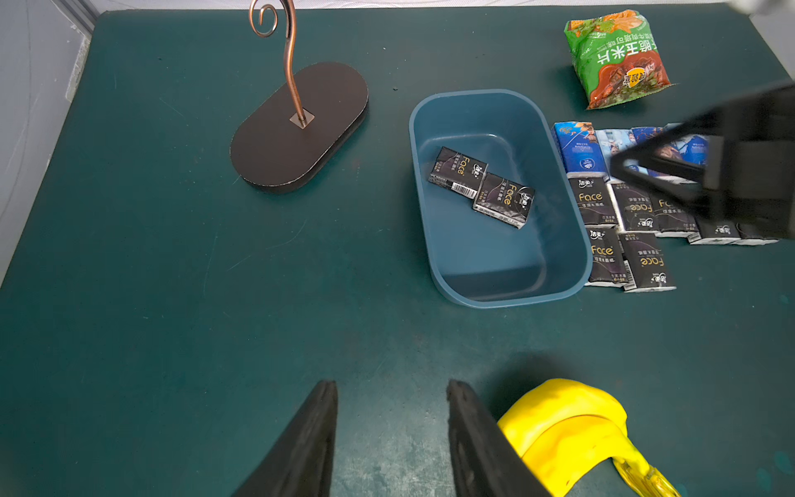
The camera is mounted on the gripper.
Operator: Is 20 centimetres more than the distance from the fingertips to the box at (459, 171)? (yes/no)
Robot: No.
